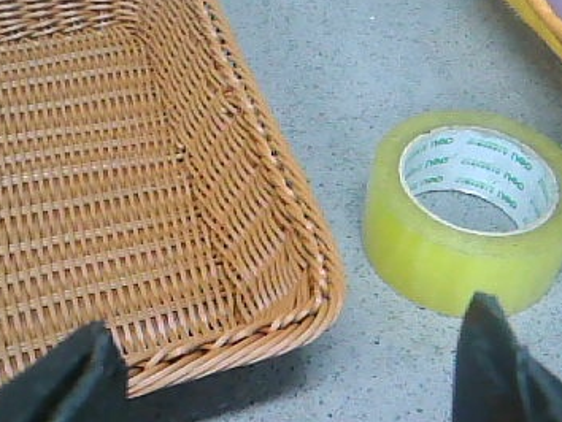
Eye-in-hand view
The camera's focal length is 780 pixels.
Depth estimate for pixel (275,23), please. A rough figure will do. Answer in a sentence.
Pixel (275,23) is at a depth of 0.57m.

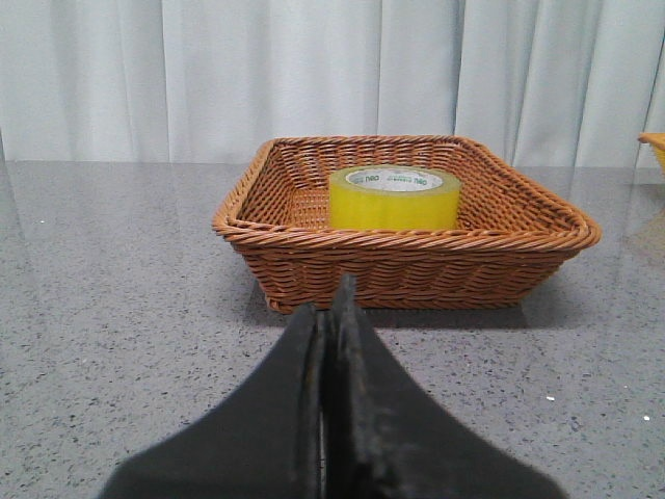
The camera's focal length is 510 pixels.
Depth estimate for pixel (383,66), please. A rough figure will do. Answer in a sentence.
Pixel (383,66) is at a depth of 0.73m.

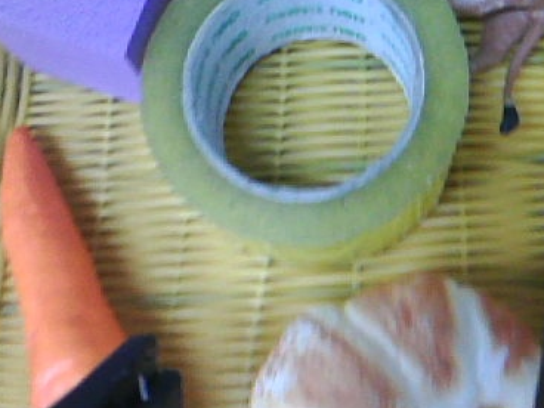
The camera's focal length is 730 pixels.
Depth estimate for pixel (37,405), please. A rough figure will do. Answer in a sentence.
Pixel (37,405) is at a depth of 0.24m.

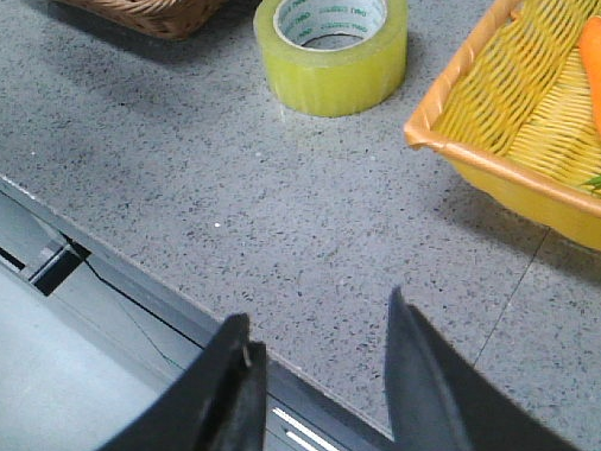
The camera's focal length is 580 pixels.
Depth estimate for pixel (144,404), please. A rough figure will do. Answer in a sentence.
Pixel (144,404) is at a depth of 1.26m.

